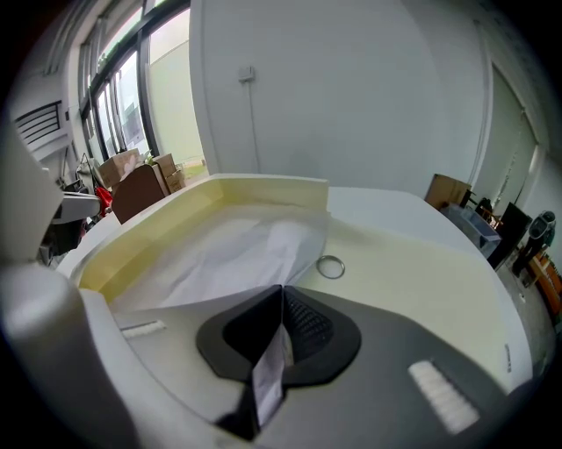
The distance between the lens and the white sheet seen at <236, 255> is 146 mm.
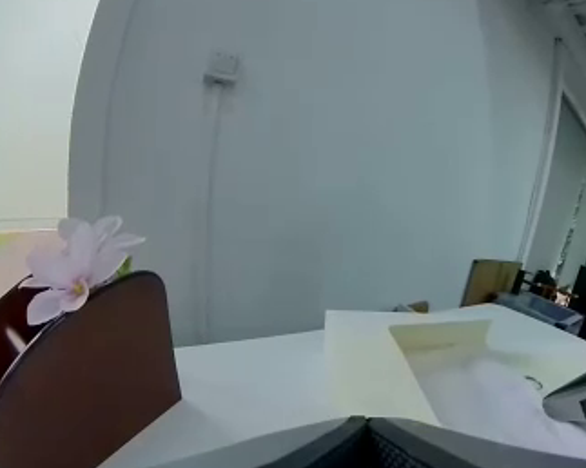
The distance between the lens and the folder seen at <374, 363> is 197 mm.
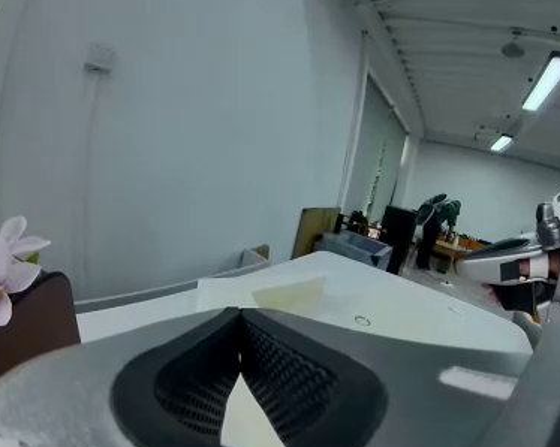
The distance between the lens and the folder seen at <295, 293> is 361 mm.
